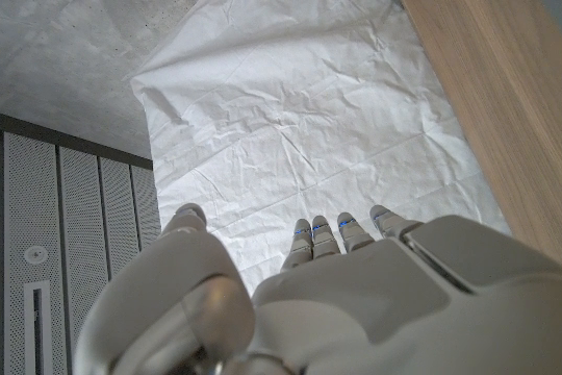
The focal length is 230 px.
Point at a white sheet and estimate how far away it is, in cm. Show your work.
Pixel: (304, 128)
Endpoints: (154, 162), (443, 95)
Apparent size = sqrt((443 - 154)^2 + (162 - 95)^2) = 297 px
True size: about 83.3 cm
Depth = focal length * true size / apparent size = 230 * 83.3 / 297 = 64.5 cm
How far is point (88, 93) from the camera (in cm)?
107.4
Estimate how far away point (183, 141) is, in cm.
76.4
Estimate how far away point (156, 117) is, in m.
0.81
